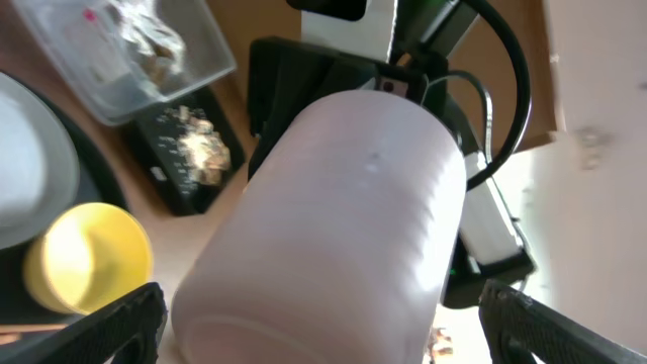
Toward the plate at (38, 162), the bowl at (88, 261) must move in the image in this vertical direction: up.
In image coordinates, the gripper lies on the following side of the plate at (38, 162): right.
To line up with the bowl at (88, 261), the gripper should sidestep left.
The correct sideways move for the gripper to line up with the round black tray at (99, 190) is to the left.
The vertical direction in the picture that takes the bowl at (88, 261) to the round black tray at (99, 190) is up.
